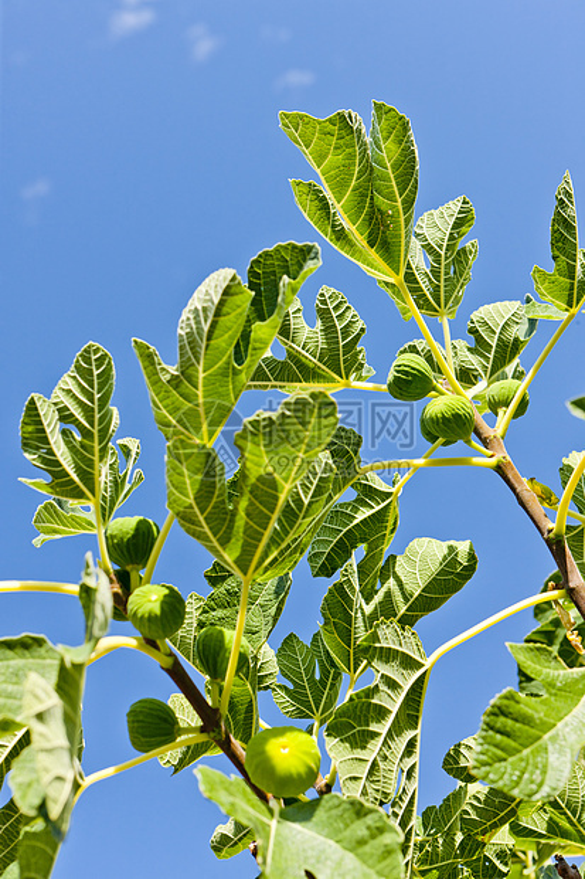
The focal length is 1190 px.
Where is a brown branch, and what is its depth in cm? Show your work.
Position in the image: (199, 702)
Edge pixels: (111, 577), (267, 801)
Size in the image = sqrt((267 - 111)**2 + (801 - 577)**2) = 273 px
Physical size ~ 14.6 cm
Depth = focal length * physical size / size in the image = 1190 * 14.6 / 273 = 63.6 cm
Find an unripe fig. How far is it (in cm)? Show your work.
Position in the image: (282, 760)
Edge pixels: (247, 753), (317, 767)
Size in the image = sqrt((317 - 247)**2 + (767 - 753)**2) = 71 px
Physical size ~ 3.7 cm
Depth = focal length * physical size / size in the image = 1190 * 3.7 / 71 = 62.0 cm
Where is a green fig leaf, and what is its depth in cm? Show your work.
Position in the image: (310, 832)
Edge pixels: (203, 794), (401, 862)
Size in the image = sqrt((401 - 203)**2 + (862 - 794)**2) = 209 px
Physical size ~ 9.9 cm
Depth = focal length * physical size / size in the image = 1190 * 9.9 / 209 = 56.4 cm
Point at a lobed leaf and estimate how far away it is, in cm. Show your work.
Position in the image: (383, 726)
Edge pixels: (391, 621), (408, 848)
Size in the image = sqrt((408 - 391)**2 + (848 - 621)**2) = 228 px
Physical size ~ 13.1 cm
Depth = focal length * physical size / size in the image = 1190 * 13.1 / 228 = 68.4 cm
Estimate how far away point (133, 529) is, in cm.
64.6
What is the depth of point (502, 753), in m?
0.594
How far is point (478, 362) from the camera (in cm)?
91.7
